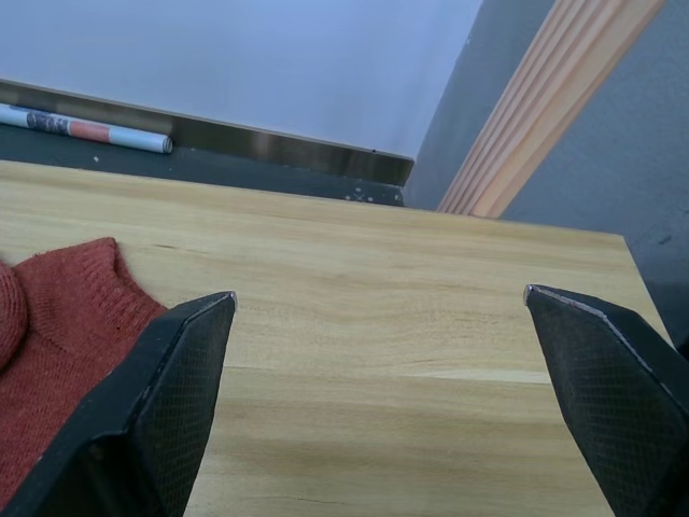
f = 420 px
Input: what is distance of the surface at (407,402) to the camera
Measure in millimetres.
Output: I'd estimate 182 mm.
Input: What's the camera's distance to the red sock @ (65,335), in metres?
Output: Close to 0.174 m.
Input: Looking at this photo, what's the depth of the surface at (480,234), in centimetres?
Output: That's 26.0 cm.
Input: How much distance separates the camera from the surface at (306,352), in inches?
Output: It's roughly 7.5 in from the lens.
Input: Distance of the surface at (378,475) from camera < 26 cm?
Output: Yes.
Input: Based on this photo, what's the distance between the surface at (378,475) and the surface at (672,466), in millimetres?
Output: Estimated: 123 mm.
